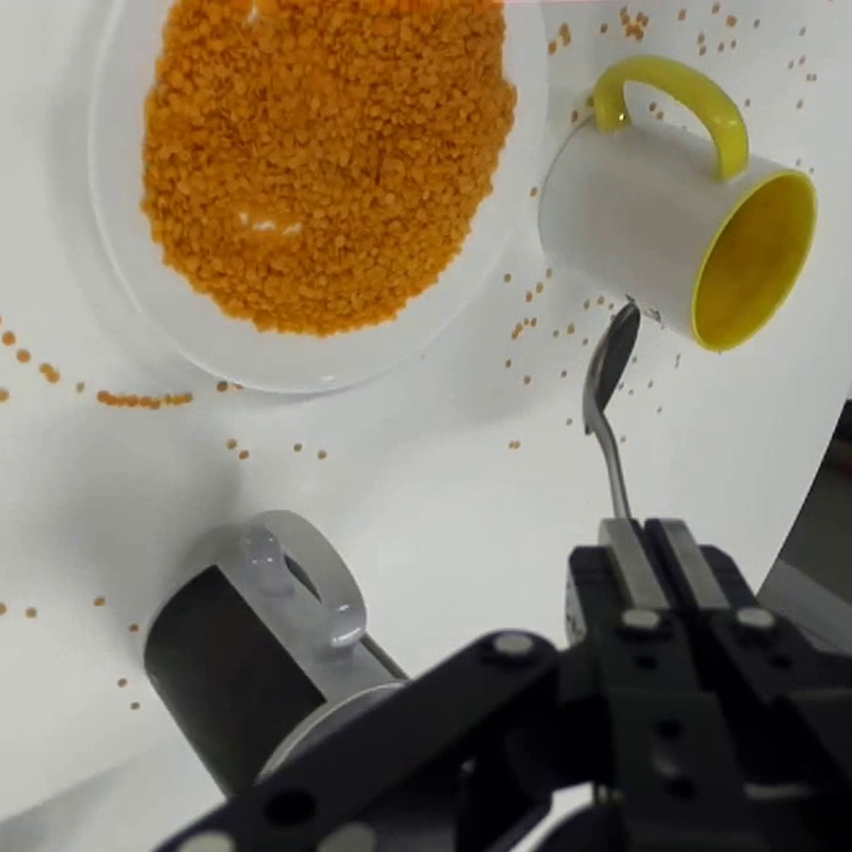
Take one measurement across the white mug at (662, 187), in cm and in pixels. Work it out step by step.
Physical size ≈ 12.0 cm
Endpoints: (572, 136), (801, 267)
Size in the image = √((801 - 572)² + (267 - 136)²) = 264 px
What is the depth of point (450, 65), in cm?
31.7
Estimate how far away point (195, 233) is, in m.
0.301
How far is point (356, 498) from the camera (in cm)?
43.5
